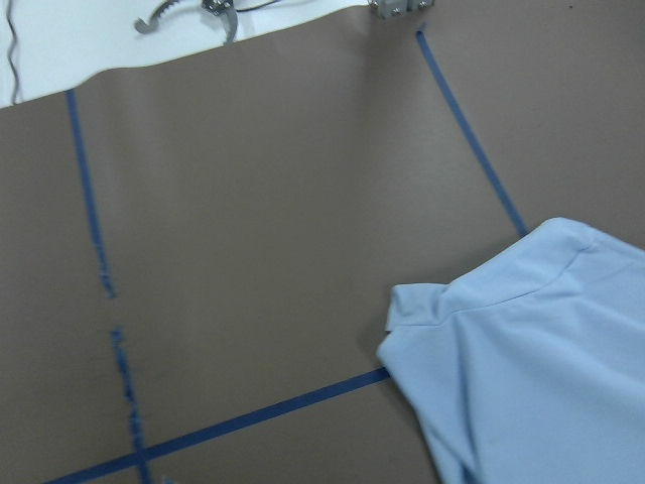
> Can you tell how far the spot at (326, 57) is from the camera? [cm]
54.7 cm
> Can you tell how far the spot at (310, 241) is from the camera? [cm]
47.0 cm
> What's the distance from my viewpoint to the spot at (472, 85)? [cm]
52.1 cm
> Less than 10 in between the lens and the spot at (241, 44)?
no
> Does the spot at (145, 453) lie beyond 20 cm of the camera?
yes
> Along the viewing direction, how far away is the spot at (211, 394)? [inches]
16.8 in
